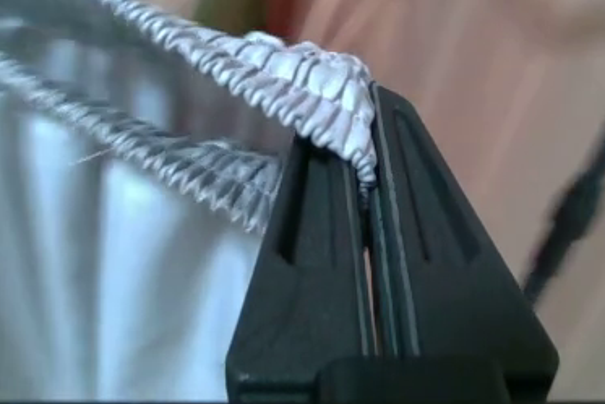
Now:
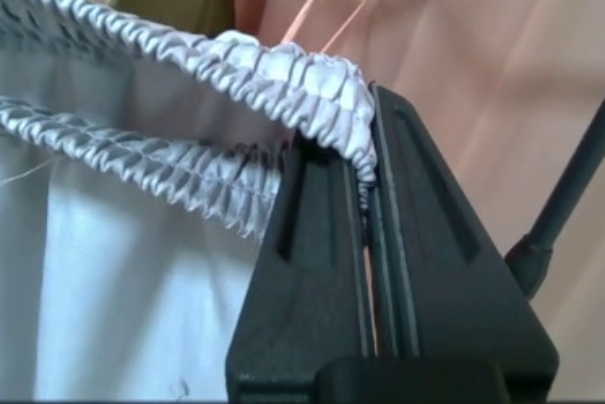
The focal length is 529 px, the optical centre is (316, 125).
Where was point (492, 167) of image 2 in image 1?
[547, 111]
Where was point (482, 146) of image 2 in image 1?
[535, 90]
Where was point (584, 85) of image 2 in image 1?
out of view
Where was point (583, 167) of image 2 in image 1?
out of view
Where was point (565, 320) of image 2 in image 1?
out of view
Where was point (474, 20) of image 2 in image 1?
out of view
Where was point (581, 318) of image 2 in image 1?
out of view
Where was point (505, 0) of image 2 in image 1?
out of view
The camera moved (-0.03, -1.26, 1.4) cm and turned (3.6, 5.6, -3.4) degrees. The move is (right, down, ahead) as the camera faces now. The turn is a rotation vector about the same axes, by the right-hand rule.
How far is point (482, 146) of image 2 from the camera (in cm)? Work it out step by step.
Match in image 1: (535, 90)
Lens distortion: small
With the camera's turn undone = (535, 90) rotated by (-3.6, -5.6, 3.4) degrees = (477, 135)
Parallax in y = 135 - 146 = -11 px
Pixels from centre = 135 - 125 = 10 px
Depth = (focal length * move down - pixels from centre * move ahead) / parallax = (529 * (-1.26) - 10 * 1.4) / (-11) = (-666.54 - 14) / (-11) = -680.54 / (-11) = 61.9 cm
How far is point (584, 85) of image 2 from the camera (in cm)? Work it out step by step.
Match in image 1: out of view, so can't triangulate
Depth by eye ~ 55.8 cm
